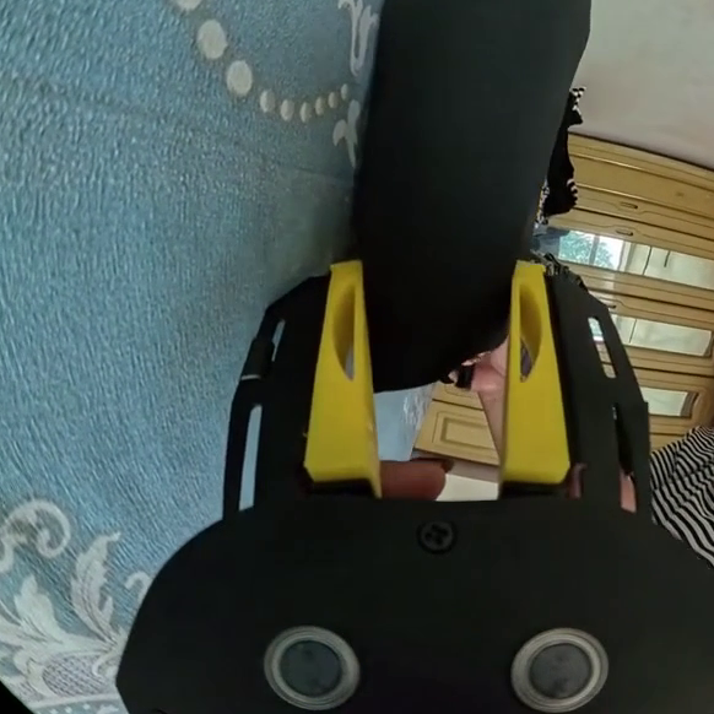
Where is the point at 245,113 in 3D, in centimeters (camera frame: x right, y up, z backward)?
(-4.3, 8.0, -9.9)

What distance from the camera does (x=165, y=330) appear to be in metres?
0.102

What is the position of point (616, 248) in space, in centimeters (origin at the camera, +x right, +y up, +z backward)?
(139.4, 53.9, -143.7)

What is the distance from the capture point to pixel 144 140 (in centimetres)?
7.1

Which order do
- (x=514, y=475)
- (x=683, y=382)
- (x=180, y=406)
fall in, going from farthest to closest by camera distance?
(x=683, y=382) → (x=180, y=406) → (x=514, y=475)

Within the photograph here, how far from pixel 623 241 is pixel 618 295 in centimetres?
30.8

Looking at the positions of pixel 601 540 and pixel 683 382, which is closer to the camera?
pixel 601 540

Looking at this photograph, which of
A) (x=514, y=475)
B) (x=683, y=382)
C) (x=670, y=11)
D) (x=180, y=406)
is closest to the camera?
(x=514, y=475)

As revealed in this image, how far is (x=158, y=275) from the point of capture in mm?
94

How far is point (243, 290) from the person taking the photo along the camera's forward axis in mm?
134

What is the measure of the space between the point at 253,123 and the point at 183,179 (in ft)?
0.121

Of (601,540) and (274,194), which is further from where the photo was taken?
(274,194)

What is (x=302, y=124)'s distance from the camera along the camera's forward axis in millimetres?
129

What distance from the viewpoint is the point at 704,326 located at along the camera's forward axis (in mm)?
1338

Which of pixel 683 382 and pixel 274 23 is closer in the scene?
pixel 274 23

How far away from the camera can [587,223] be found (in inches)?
56.32

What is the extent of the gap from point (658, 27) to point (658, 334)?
1653 mm

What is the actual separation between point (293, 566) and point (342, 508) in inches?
0.53

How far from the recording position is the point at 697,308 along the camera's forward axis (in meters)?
1.331

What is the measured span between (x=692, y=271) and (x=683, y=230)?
0.258 m

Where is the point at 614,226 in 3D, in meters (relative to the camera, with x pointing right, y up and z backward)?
(1.352, 0.649, -1.384)

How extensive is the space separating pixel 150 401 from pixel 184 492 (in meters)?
0.045

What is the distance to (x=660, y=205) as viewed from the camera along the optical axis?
124.1 centimetres
